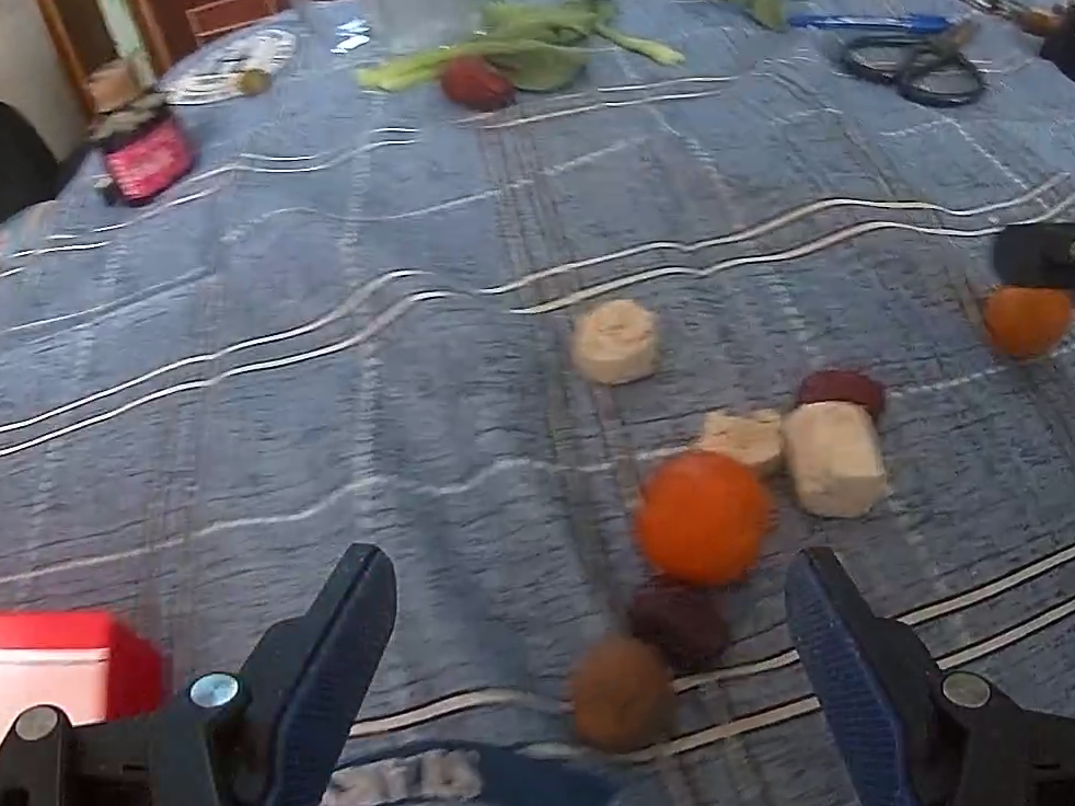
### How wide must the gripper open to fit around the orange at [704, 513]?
1.2 inches

